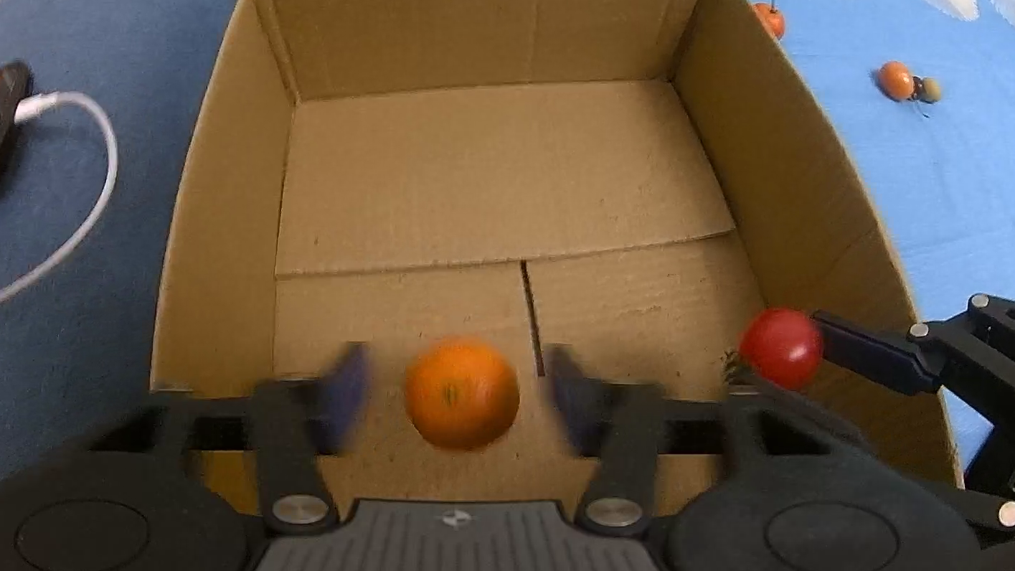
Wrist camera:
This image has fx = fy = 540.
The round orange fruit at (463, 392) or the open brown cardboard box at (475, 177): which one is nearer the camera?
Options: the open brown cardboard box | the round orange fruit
the round orange fruit
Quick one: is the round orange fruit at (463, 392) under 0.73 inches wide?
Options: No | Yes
No
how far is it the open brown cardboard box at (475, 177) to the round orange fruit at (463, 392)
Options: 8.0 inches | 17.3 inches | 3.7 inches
8.0 inches
